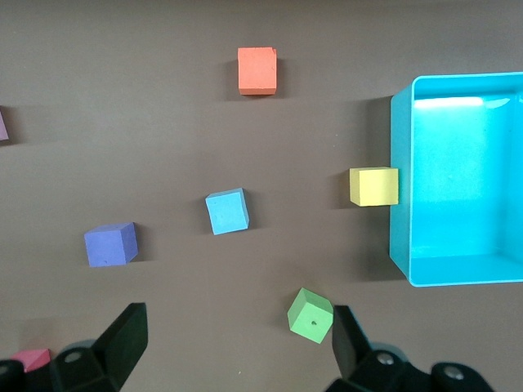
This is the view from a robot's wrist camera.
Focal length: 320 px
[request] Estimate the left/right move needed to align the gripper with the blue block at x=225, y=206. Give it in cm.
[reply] left by 4.7
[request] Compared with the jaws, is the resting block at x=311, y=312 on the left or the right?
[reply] right
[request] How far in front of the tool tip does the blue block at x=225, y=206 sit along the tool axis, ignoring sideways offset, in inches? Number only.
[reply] 14.1
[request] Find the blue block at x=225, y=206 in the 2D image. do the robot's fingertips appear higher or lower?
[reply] lower
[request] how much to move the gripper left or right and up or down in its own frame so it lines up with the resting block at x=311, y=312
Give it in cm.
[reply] right by 9.8; down by 18.3
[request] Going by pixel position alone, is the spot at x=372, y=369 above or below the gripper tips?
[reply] below
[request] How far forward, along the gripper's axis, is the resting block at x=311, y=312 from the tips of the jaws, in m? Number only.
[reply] 0.362
